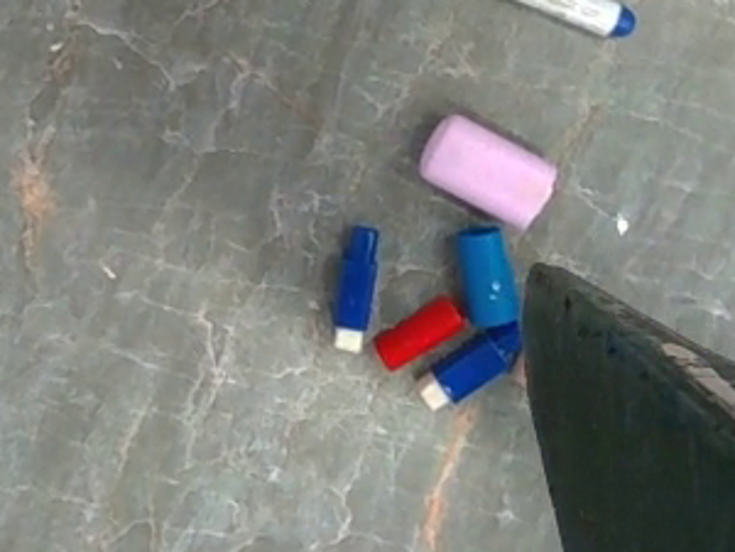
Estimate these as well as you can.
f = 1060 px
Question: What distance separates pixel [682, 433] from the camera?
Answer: It's roughly 103 mm from the lens.

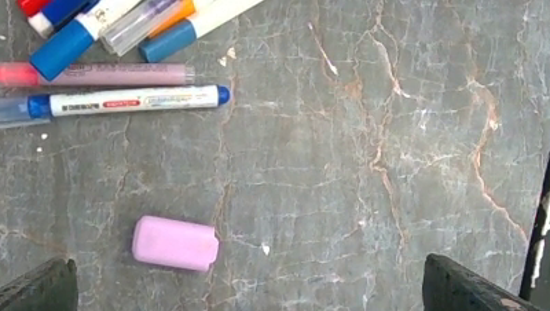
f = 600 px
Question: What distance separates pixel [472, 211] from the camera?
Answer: It's roughly 360 mm from the lens.

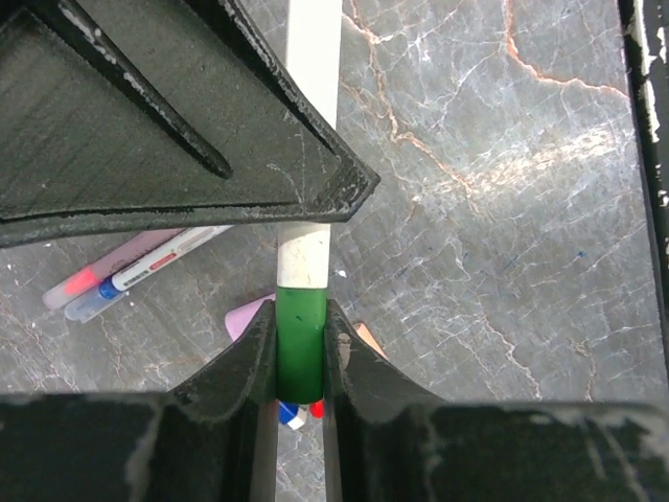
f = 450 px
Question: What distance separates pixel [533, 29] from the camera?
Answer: It's roughly 218 mm from the lens.

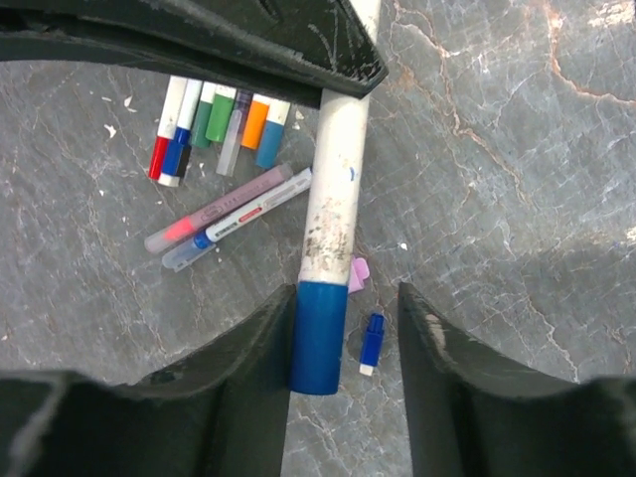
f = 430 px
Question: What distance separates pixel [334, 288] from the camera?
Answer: It's roughly 120 mm from the lens.

